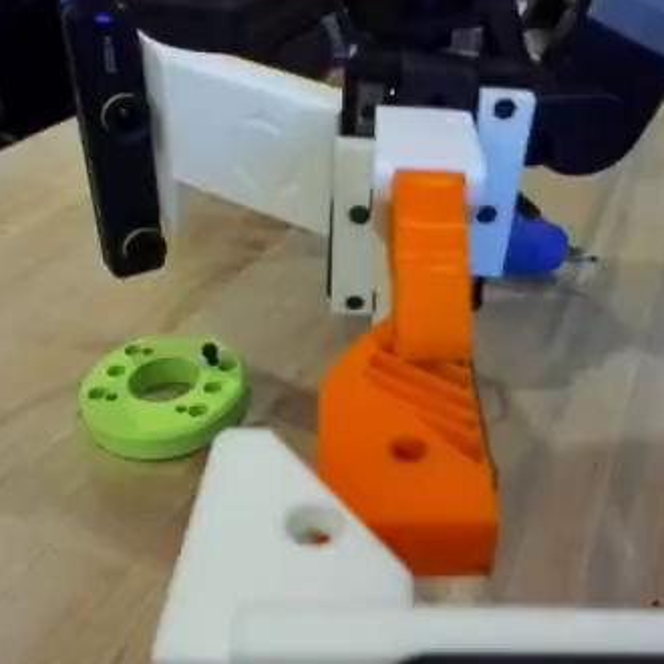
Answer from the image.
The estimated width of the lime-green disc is 0.087 m.
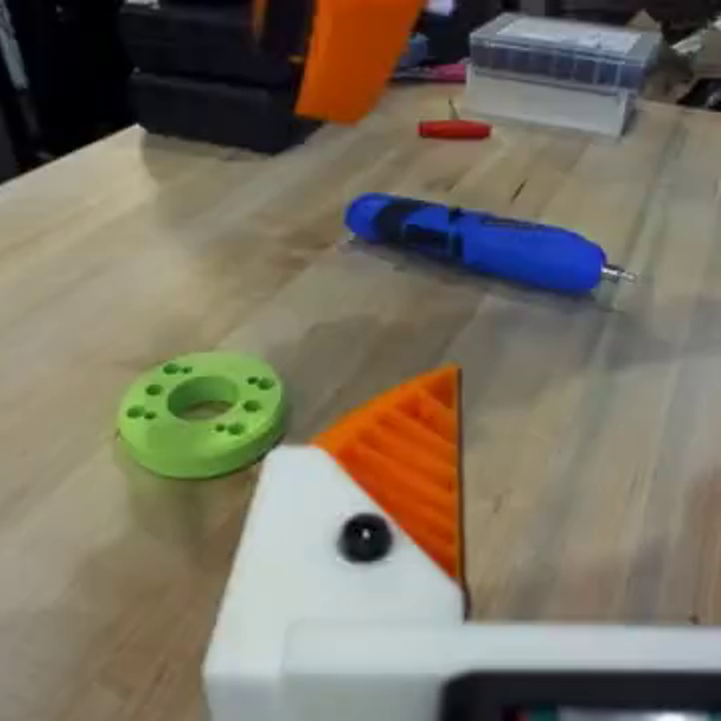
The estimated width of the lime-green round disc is 0.087 m.
